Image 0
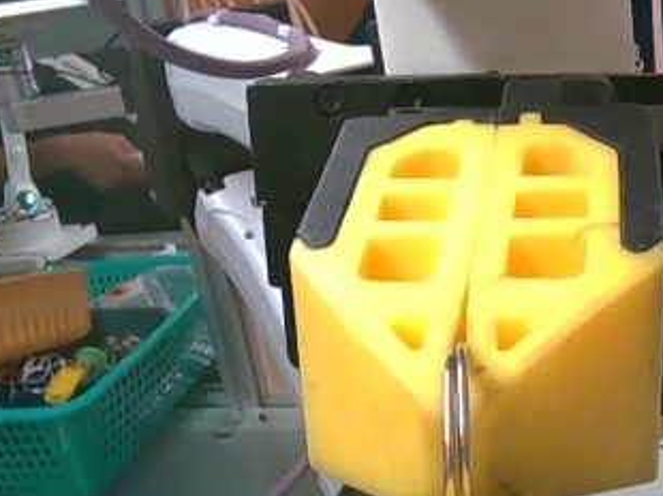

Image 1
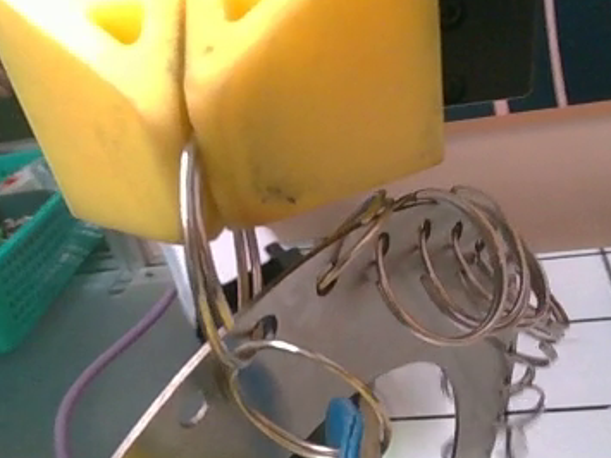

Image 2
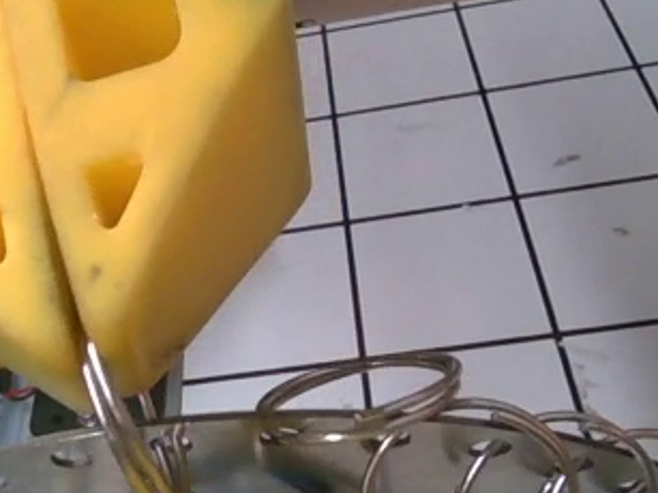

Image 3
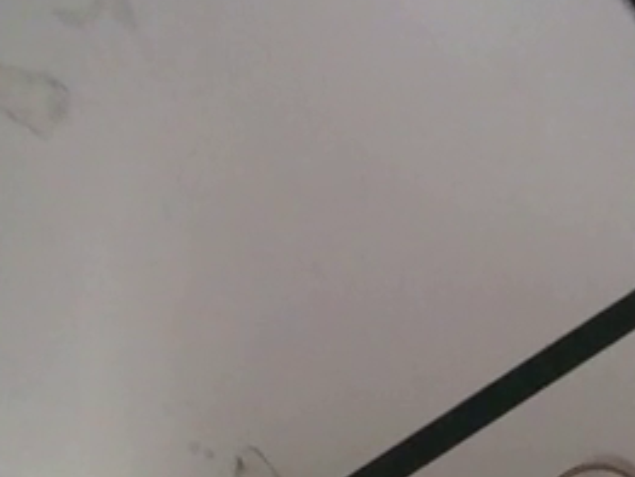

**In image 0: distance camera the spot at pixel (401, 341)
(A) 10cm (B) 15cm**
(A) 10cm

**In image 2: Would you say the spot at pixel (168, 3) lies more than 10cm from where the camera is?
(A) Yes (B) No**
(B) No

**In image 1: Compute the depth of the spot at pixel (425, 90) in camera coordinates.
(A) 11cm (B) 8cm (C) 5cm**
(B) 8cm

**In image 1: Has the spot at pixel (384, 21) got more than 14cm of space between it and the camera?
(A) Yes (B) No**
(B) No

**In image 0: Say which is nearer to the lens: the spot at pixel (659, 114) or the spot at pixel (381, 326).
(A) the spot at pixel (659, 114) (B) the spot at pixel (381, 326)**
(B) the spot at pixel (381, 326)

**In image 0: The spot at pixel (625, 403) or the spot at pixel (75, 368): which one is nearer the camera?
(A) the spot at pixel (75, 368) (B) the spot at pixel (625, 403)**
(B) the spot at pixel (625, 403)

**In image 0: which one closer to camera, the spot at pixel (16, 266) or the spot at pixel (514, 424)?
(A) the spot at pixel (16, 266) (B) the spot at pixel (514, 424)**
(B) the spot at pixel (514, 424)

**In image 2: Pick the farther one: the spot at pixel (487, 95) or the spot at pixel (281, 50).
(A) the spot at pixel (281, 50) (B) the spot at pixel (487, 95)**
(B) the spot at pixel (487, 95)

